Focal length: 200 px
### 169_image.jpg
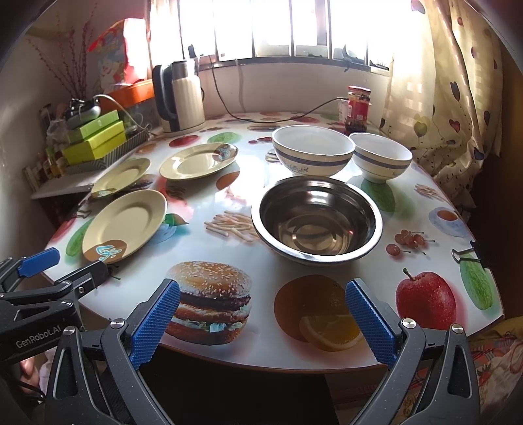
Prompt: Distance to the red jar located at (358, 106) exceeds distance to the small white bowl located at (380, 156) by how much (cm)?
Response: 19.8

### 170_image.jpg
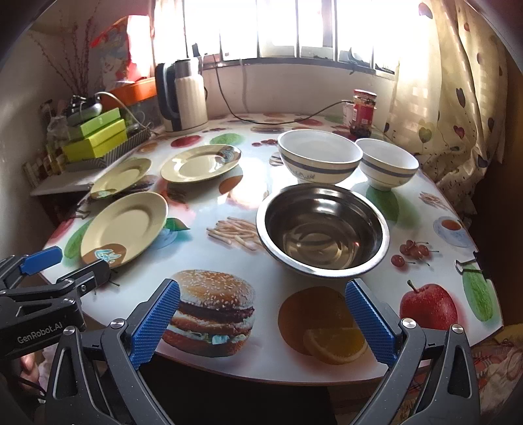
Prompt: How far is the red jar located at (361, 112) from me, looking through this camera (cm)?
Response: 42.9

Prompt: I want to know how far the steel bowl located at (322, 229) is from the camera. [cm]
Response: 21.7

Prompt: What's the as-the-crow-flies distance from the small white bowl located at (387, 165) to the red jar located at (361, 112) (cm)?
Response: 31.5

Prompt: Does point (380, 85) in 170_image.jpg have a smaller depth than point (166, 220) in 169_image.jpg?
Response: No.

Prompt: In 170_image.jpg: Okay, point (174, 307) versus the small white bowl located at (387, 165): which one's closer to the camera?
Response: point (174, 307)

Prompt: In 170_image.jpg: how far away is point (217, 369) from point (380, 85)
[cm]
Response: 88.4

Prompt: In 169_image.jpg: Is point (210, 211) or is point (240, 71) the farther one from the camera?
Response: point (240, 71)

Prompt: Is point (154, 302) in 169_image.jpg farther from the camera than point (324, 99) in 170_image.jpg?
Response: No.

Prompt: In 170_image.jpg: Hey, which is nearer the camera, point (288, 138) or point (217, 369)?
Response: point (217, 369)

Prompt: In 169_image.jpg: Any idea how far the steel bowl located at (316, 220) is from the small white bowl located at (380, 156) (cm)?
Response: 13.2

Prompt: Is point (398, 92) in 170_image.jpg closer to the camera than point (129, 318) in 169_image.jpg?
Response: No.

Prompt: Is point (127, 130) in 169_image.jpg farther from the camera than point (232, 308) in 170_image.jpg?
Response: Yes.

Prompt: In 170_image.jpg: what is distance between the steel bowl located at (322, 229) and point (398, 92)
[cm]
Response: 63.4

